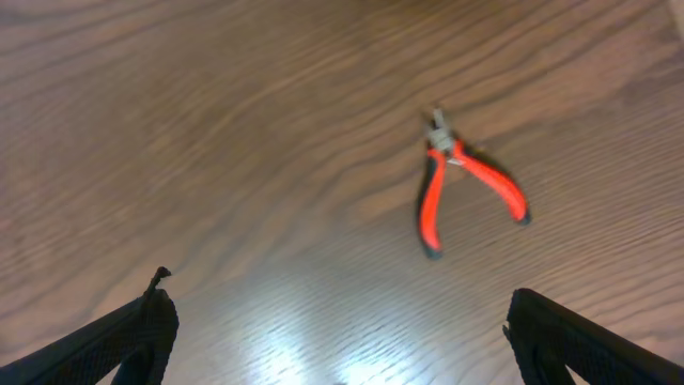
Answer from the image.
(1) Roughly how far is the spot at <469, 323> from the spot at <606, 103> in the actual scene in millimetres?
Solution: 193 mm.
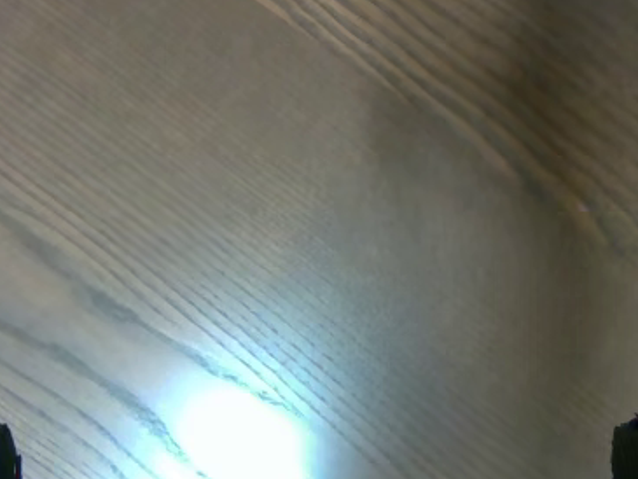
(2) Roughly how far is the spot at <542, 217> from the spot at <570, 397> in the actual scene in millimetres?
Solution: 106 mm.
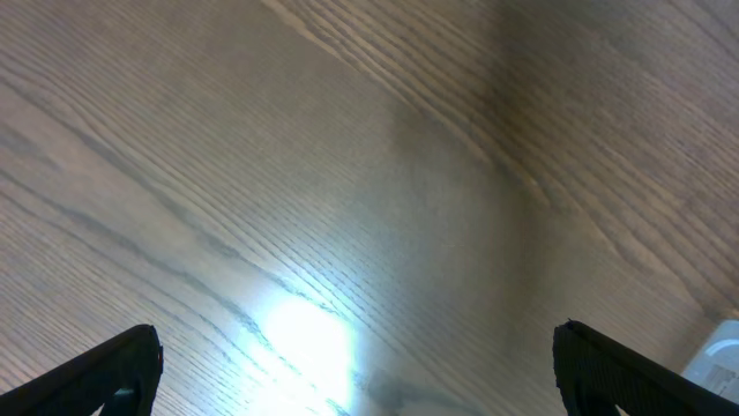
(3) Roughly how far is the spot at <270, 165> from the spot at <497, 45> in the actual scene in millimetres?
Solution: 223 mm.
